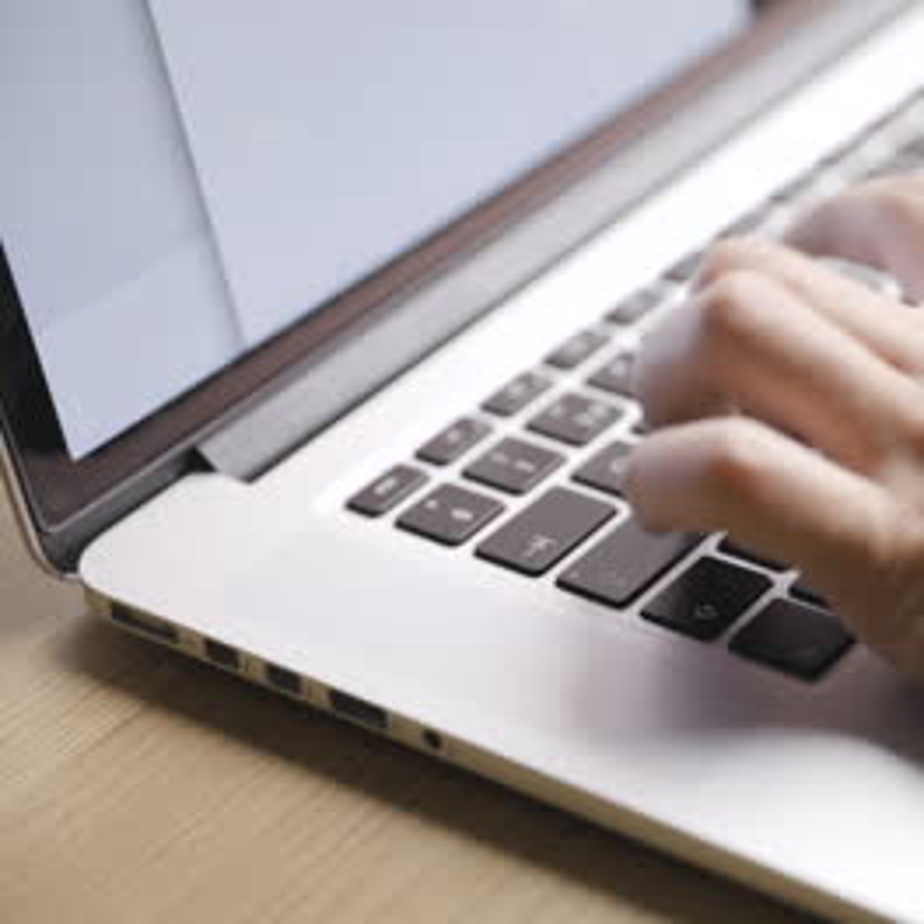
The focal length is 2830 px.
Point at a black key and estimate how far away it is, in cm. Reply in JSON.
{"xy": [547, 530], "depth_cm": 45.8}
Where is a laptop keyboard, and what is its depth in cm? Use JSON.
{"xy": [593, 425], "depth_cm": 48.4}
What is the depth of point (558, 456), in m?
0.477
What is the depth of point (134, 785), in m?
0.435
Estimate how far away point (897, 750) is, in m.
0.413
